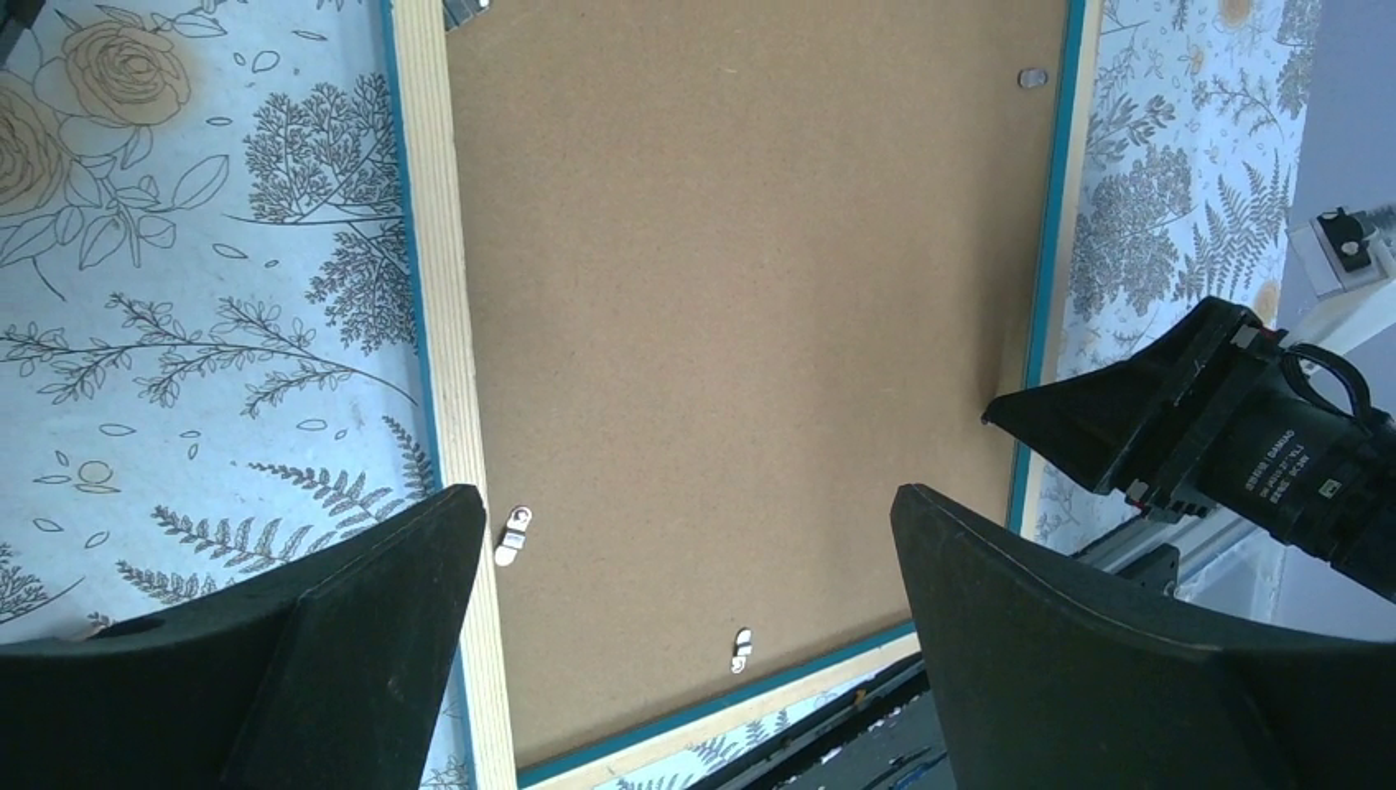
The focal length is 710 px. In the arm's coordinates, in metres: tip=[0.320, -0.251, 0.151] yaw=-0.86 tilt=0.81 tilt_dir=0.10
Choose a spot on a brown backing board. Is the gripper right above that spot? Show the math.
Brown backing board: pixel (753, 168)
Spot straight below the gripper: (506, 377)
Offset right in the image ≈ 0.108 m
Offset up in the image ≈ 0.078 m
Image right, in the arm's axes = (cos(yaw), sin(yaw)) = (cos(-0.86), sin(-0.86)) = (0.652, -0.758)
Image up, in the arm's axes = (-sin(yaw), cos(yaw)) = (0.758, 0.652)
Move = offset right · image right + offset up · image up = 0.108 · (0.652, -0.758) + 0.078 · (0.758, 0.652) = (0.130, -0.031) m
Target = tip + move = (0.320, -0.251) + (0.130, -0.031) = (0.450, -0.282) m
Distance to move = √(0.130² + (-0.031)²) = 0.134 m
Lined up (within 0.02 m)? 0.134 ≥ 0.02, so no
